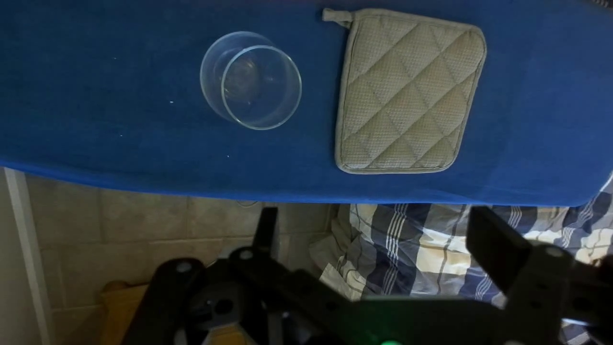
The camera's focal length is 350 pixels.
between the cup seen at column 260, row 88 and the bedding seen at column 416, row 248 which is further from camera
Answer in a sentence. Between the cup seen at column 260, row 88 and the bedding seen at column 416, row 248, the object deeper in the scene is the bedding.
between point column 352, row 232 and the mat seen at column 412, row 97 which is further from camera
Answer in a sentence. Between point column 352, row 232 and the mat seen at column 412, row 97, the object deeper in the scene is point column 352, row 232.
between point column 453, row 123 and point column 412, row 263 which is further from camera
Answer in a sentence. Between point column 453, row 123 and point column 412, row 263, the object deeper in the scene is point column 412, row 263.
between point column 492, row 41 and point column 340, row 223 which is further from camera
Answer in a sentence. Between point column 492, row 41 and point column 340, row 223, the object deeper in the scene is point column 340, row 223.
